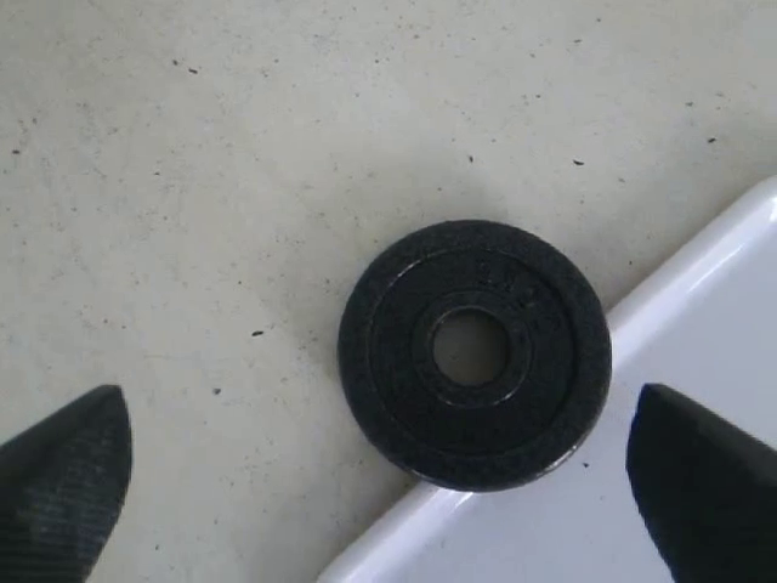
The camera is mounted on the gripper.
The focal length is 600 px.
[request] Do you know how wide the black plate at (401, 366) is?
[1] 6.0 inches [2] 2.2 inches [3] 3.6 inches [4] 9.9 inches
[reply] 3
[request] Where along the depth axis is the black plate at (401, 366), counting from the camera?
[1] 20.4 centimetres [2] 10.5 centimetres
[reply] 1
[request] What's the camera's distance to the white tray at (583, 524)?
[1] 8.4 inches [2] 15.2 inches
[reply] 1
